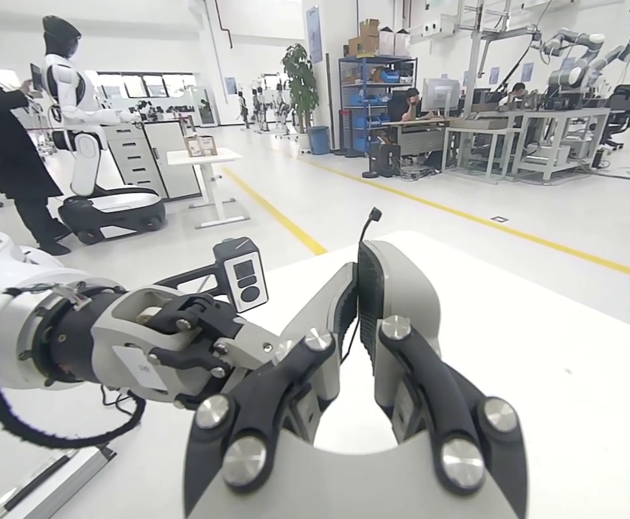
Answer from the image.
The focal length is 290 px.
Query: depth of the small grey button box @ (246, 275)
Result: 0.28 metres
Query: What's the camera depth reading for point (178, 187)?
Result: 3.83 metres
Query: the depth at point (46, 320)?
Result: 0.20 metres
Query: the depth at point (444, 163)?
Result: 4.10 metres
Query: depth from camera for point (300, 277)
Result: 0.65 metres
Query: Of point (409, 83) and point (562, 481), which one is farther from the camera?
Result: point (409, 83)
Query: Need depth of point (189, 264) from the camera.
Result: 2.29 metres
